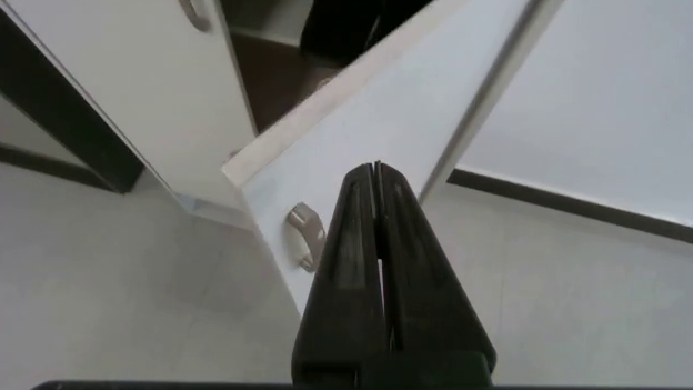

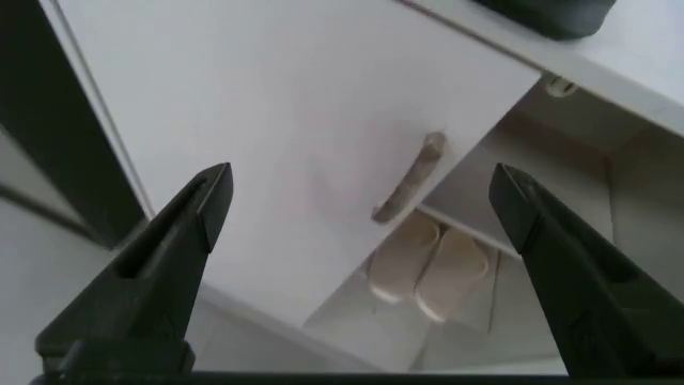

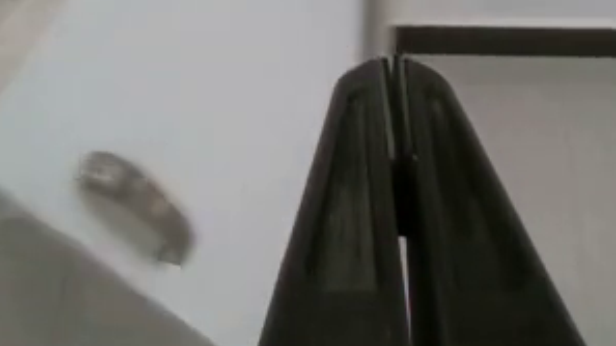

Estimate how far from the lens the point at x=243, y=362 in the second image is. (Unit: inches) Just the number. 29
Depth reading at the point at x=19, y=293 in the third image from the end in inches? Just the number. 35
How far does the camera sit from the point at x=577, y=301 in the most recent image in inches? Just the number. 36
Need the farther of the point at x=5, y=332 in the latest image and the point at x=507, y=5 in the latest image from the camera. point at x=5, y=332 in the latest image
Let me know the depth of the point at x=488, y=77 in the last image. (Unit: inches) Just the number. 41
